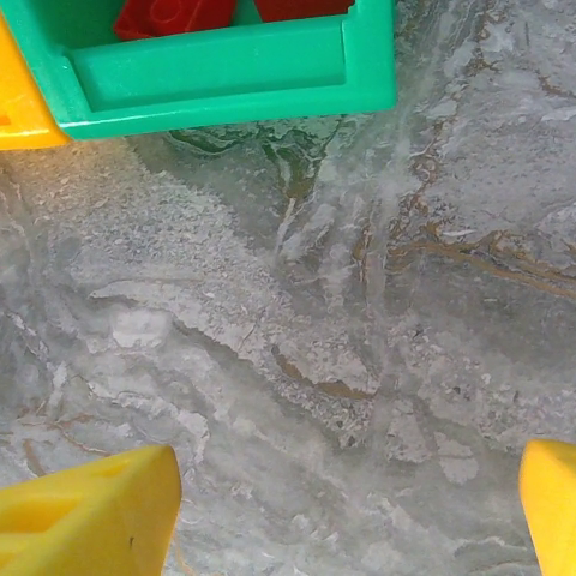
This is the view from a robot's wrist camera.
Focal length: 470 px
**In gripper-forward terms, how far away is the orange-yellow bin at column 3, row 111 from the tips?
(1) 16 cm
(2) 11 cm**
2

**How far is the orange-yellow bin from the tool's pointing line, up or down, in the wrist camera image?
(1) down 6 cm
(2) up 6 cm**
2

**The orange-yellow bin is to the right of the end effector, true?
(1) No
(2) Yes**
1

